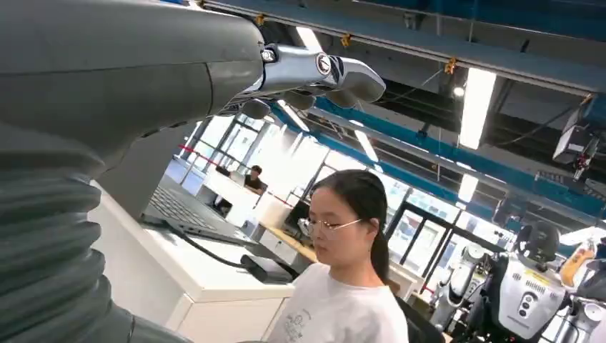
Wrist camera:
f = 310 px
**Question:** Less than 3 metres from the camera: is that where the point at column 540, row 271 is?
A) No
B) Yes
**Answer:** B

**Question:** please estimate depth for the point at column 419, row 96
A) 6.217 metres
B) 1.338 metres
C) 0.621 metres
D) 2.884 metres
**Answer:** D

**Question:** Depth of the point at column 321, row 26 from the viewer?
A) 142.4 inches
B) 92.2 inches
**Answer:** B

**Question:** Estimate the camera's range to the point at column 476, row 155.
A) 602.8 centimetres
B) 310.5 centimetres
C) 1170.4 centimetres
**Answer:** B

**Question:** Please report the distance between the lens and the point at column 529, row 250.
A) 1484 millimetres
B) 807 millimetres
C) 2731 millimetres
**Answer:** A

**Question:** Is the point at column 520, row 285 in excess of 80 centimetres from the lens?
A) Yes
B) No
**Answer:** A

